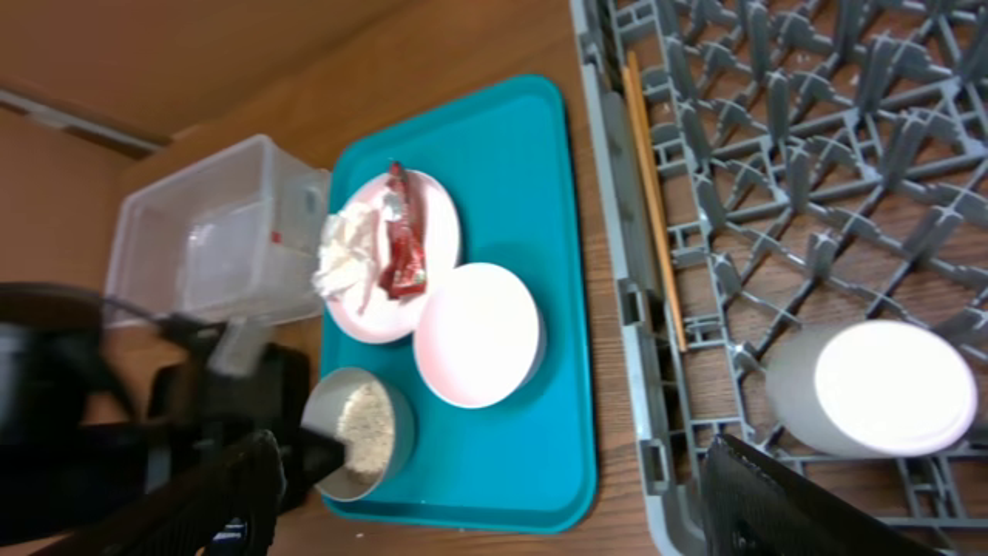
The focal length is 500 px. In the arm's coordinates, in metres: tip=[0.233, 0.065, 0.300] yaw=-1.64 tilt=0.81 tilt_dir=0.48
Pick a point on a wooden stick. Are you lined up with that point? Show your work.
Wooden stick: pixel (629, 71)
Where the gripper would land if lowered straight down: (700, 414)
Gap right in the image ≈ -0.031 m
Gap up in the image ≈ 0.282 m
Image right, in the arm's axes = (cos(yaw), sin(yaw)) = (cos(-1.64), sin(-1.64)) = (-0.069, -0.998)
Image up, in the arm's axes = (-sin(yaw), cos(yaw)) = (0.998, -0.069)
Move = gap right × image right + gap up × image up = -0.031 × (-0.069, -0.998) + 0.282 × (0.998, -0.069) = (0.284, 0.011) m
New position = tip + move = (0.233, 0.065) + (0.284, 0.011) = (0.517, 0.076) m
Length of the move = √(0.284² + 0.011²) = 0.284 m
Lined up (within 0.02 m)? 0.284 ≥ 0.02, so no
